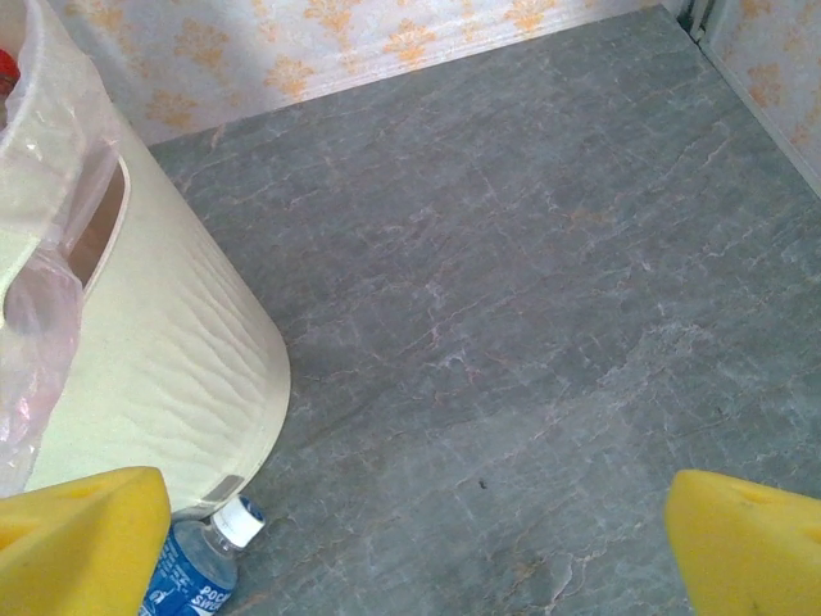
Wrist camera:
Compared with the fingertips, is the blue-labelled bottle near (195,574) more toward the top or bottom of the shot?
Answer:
bottom
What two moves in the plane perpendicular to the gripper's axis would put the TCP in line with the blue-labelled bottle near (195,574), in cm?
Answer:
left by 14 centimetres and down by 22 centimetres
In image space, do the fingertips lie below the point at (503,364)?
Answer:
yes
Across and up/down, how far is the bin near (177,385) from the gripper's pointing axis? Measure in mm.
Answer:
left by 128 millimetres and down by 84 millimetres
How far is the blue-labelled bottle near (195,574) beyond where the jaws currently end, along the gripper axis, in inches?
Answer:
6 inches
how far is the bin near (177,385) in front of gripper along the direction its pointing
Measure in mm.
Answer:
153 millimetres
